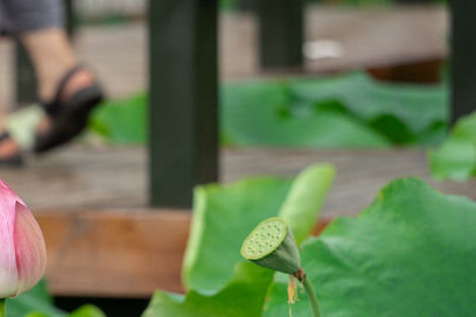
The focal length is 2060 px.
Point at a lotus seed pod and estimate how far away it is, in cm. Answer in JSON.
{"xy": [273, 246], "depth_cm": 172.6}
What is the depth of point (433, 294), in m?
2.294
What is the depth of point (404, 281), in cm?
231.6
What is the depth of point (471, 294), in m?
2.284
